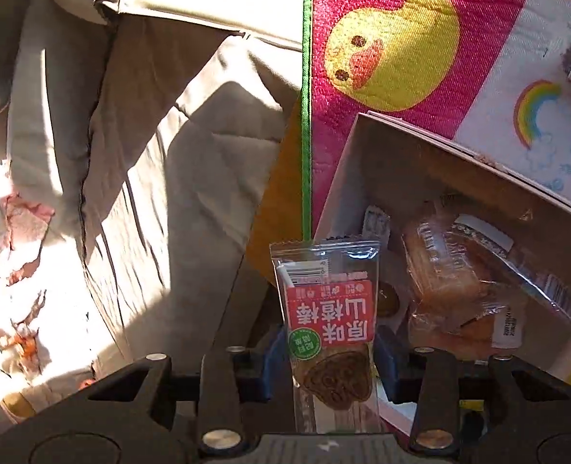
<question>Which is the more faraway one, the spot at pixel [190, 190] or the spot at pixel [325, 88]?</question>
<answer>Farther: the spot at pixel [190, 190]</answer>
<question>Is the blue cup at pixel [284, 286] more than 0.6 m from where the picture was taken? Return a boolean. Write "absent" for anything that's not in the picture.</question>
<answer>absent</answer>
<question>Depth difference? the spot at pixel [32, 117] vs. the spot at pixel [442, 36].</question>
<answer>Around 0.61 m, I think.</answer>
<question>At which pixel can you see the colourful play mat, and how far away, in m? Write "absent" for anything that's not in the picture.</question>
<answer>[396, 42], 0.26 m</answer>
